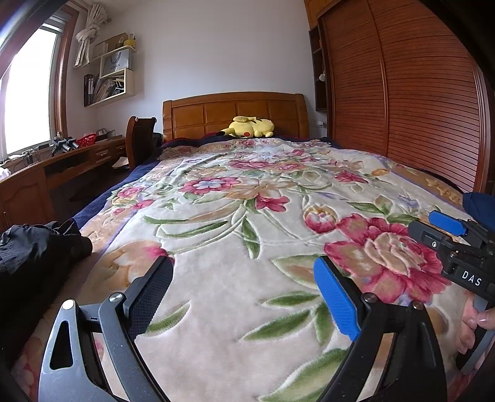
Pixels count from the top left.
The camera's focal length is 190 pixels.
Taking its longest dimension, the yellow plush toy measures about 0.4 metres.
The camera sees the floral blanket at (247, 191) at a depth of 0.6 metres.
